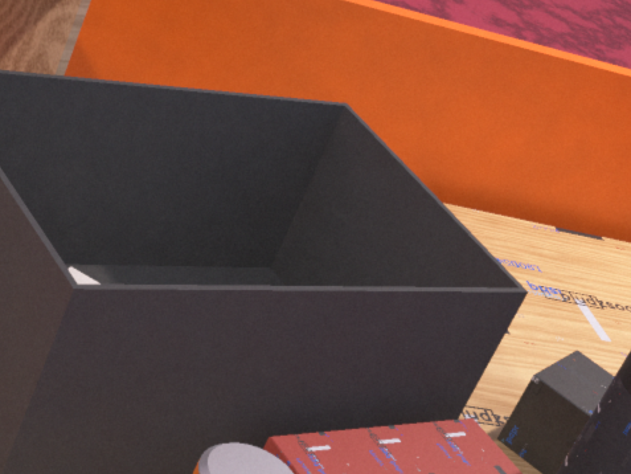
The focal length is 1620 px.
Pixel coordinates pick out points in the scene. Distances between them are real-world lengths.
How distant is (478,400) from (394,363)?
0.785 feet

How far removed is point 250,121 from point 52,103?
182 millimetres

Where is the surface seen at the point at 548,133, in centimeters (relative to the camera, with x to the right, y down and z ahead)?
(24.3, -10.8, 170.7)

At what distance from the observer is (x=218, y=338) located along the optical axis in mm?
1043

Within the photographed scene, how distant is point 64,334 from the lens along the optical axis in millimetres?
968

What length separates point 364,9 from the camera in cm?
155.9

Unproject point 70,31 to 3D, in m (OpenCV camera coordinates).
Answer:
(-0.180, -0.151, 1.189)

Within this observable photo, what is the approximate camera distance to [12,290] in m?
1.009

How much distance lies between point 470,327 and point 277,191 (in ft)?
0.856

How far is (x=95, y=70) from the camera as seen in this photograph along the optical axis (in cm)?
151.3

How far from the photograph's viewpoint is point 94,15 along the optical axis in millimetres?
1480

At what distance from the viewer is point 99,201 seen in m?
1.272

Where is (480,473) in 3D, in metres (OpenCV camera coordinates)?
(0.117, 0.166, 1.148)

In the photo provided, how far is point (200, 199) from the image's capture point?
1.327m

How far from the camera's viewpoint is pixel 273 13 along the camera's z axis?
60.35 inches
